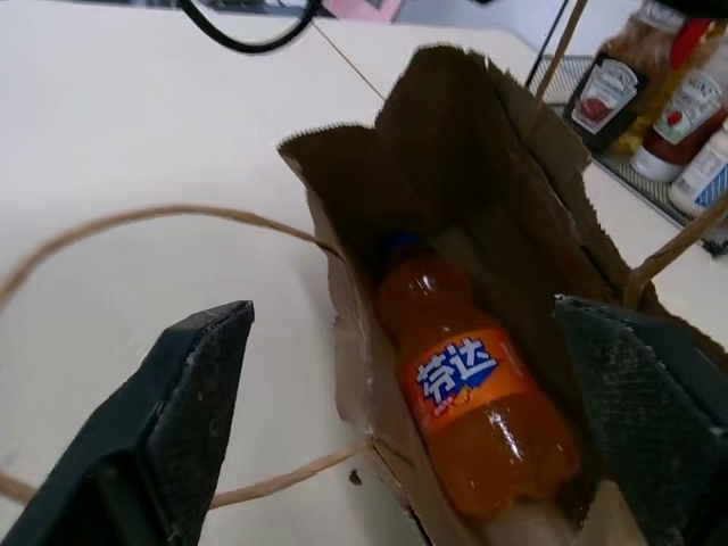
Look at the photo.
What is the distance between the small orange soda bottle @ x=473, y=394 and point x=480, y=336, measured point to point (inches)? If something is missing from the image, reply "skip".
Answer: 1.1in
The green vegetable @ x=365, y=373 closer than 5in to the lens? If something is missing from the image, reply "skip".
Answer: skip
Camera distance of point x=505, y=32 (inches)?
Answer: 31.4in
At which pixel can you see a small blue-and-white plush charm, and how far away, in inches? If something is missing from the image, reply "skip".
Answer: skip
